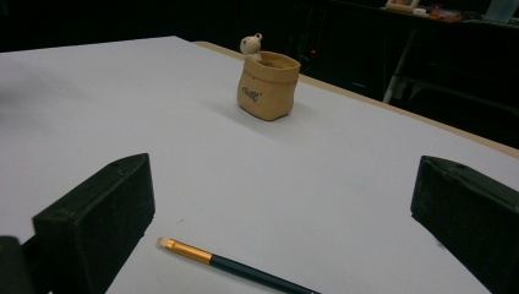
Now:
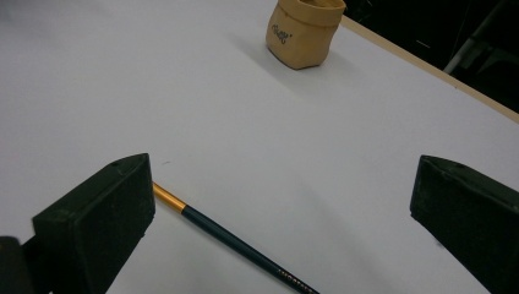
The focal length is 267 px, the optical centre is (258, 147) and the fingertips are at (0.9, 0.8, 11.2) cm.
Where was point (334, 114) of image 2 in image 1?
[313, 151]
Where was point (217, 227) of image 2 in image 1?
[246, 267]
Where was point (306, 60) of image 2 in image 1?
[277, 112]
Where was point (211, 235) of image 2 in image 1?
[243, 278]
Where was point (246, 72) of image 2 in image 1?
[228, 130]
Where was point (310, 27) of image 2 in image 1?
[275, 85]
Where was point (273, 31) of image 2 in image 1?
[244, 92]
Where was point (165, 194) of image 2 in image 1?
[191, 248]
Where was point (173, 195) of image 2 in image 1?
[197, 248]
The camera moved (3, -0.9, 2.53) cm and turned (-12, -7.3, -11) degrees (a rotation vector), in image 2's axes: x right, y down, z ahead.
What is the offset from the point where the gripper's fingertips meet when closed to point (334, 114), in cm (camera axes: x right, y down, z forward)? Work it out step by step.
Same point in image 1: (313, 151)
Lens distortion: small
Without the rotation = (313, 151) rotated by (12, 7.3, 11) degrees = (354, 108)
Parallax in x = 354 - 334 = 20 px
Pixels from centre = 354 - 258 = 96 px
Depth = (focal length × move right - pixels from centre × move ahead) / parallax = (267 × 3 - 96 × 2.53) / 20 = (801 - 242.88) / 20 = 558.12 / 20 = 27.9 cm
Right of the camera = (x - centre x) × depth / focal length = (334 - 258) × 27.9 / 267 = 7.9 cm
Down from the camera = (y - centre y) × depth / focal length = (114 - 147) × 27.9 / 267 = -3.4 cm
Offset = (right, down, depth) - fingertips = (7.9, -3.4, 27.9) - (0.9, 0.8, 11.2) = (7.0, -4.2, 16.7) cm
Is that point where the fingertips would close? no
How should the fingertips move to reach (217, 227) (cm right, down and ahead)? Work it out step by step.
Same point in image 1: (246, 267)
Lens distortion: small
Without the rotation = (246, 267) rotated by (12, 7.3, 11) degrees = (264, 204)
Parallax in x = 264 - 217 = 47 px
Pixels from centre = 264 - 258 = 6 px
Depth = (focal length × move right - pixels from centre × move ahead) / parallax = (267 × 3 - 6 × 2.53) / 47 = (801 - 15.18) / 47 = 785.82 / 47 = 16.7 cm
Right of the camera = (x - centre x) × depth / focal length = (217 - 258) × 16.7 / 267 = -2.6 cm
Down from the camera = (y - centre y) × depth / focal length = (227 - 147) × 16.7 / 267 = 5.0 cm
Offset = (right, down, depth) - fingertips = (-2.6, 5.0, 16.7) - (0.9, 0.8, 11.2) = (-3.5, 4.2, 5.5) cm
Is that point where the fingertips would close? no
